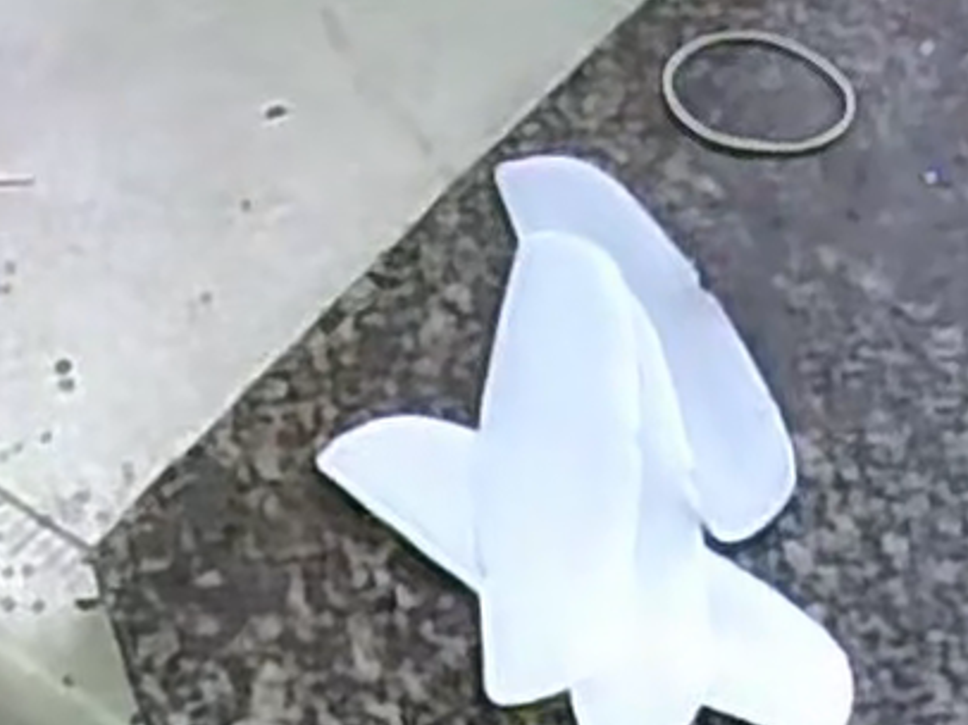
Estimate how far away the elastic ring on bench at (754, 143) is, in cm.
52.3
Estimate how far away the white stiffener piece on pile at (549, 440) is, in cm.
43.7
